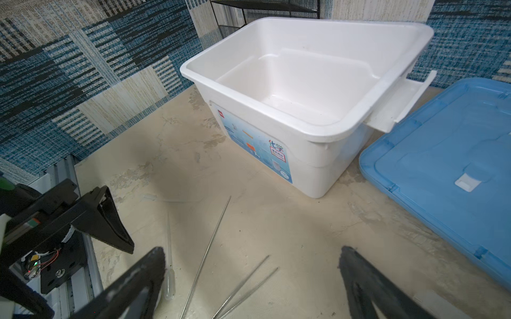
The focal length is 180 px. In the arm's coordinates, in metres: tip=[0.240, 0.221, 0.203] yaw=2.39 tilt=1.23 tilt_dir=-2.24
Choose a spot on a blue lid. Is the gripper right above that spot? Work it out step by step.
Blue lid: at (439, 164)
Going straight down, the gripper lands at: (283, 304)
Error right in the image ≈ 0.270 m
Error up in the image ≈ 0.158 m
Image right, in the arm's axes = (cos(yaw), sin(yaw)) = (cos(2.39), sin(2.39)) = (-0.731, 0.683)
Image up, in the arm's axes = (-sin(yaw), cos(yaw)) = (-0.683, -0.731)
Move = error right × image right + error up × image up = 0.270 × (-0.731, 0.683) + 0.158 × (-0.683, -0.731) = (-0.305, 0.069) m
Goal = tip + move = (0.240, 0.221) + (-0.305, 0.069) = (-0.065, 0.290) m
Distance to move = √((-0.305)² + 0.069²) = 0.313 m
Lined up (within 0.02 m)? 0.313 ≥ 0.02, so no
